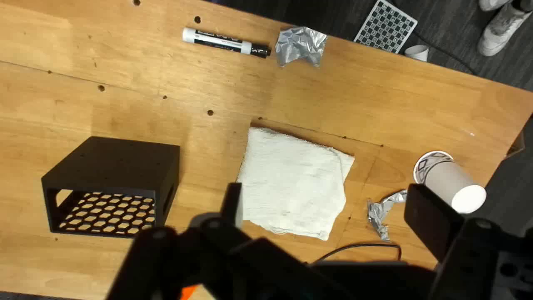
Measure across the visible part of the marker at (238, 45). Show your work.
Real size ≈ 12.1 cm
Edges: (182, 33), (270, 52)
Size in the image = √((270 − 182)² + (52 − 33)²) = 90 px
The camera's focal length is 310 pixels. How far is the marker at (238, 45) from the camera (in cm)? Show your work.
Distance from the camera = focal length × real size ÷ size in the image = 310 × 12.1 ÷ 90 = 41.7 cm
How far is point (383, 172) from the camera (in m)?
0.540
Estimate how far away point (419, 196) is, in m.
0.146
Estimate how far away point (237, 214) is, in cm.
12.9
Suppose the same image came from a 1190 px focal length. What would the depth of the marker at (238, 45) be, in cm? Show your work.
Distance from the camera = focal length × real size ÷ size in the image = 1190 × 12.1 ÷ 90 = 160.0 cm
